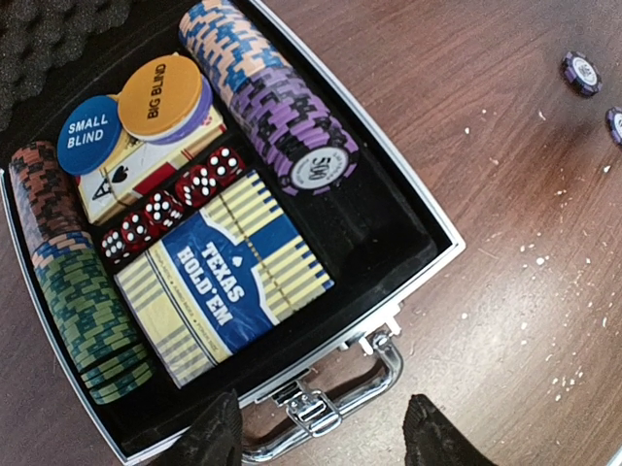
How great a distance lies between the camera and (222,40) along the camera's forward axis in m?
0.138

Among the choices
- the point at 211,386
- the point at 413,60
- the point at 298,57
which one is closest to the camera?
the point at 211,386

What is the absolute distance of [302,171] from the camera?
0.144 meters

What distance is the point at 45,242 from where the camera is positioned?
12.7 centimetres

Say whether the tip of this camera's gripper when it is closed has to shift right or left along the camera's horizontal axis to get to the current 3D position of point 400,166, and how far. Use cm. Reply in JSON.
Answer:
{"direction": "right", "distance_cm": 3.6}

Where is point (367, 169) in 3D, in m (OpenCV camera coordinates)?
(0.023, -0.035, 0.152)

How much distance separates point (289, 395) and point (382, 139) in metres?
0.122

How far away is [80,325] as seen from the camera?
0.401 feet

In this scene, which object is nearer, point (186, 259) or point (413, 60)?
point (186, 259)

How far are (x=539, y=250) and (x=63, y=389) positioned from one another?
0.322 metres

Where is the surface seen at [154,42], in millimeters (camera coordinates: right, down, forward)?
(-96, -116, 149)

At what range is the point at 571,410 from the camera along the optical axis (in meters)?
0.154

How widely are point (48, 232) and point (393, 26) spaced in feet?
0.808

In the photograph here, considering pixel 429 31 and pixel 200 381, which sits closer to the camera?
pixel 200 381

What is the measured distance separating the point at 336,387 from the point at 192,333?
0.078 metres

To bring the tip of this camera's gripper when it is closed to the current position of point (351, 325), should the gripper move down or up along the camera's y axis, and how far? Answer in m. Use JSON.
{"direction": "up", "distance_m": 0.019}

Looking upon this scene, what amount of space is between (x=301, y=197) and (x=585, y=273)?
189mm

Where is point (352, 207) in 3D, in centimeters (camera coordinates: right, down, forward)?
(1.7, -1.8, 16.6)

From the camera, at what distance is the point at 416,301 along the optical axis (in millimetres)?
165

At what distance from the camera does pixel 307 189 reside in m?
0.158

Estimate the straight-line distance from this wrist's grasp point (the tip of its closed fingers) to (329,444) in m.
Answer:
0.085

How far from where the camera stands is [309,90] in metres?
0.140

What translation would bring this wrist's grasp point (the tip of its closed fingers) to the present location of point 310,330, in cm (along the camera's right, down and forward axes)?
(-0.5, -1.6, 4.0)

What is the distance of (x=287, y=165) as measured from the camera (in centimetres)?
13.7

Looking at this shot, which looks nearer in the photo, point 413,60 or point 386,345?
point 386,345

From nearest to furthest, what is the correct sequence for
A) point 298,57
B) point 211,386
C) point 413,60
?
point 211,386 < point 298,57 < point 413,60

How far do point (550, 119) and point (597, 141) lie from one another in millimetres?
49
